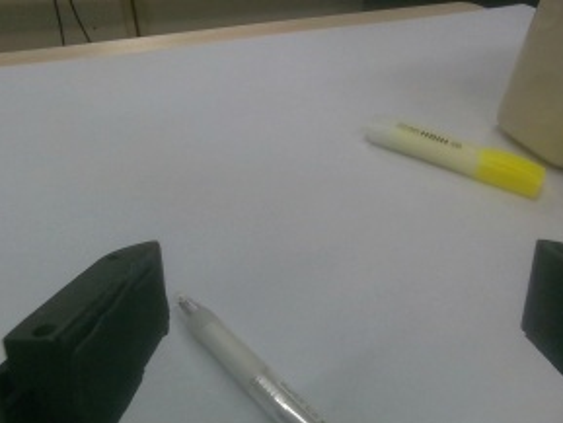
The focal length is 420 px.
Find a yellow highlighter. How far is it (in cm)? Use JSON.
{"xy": [497, 168], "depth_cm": 26.8}
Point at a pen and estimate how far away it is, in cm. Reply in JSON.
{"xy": [293, 414], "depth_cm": 15.5}
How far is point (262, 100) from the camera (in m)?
0.337
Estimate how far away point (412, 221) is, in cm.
24.3
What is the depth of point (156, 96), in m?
0.330
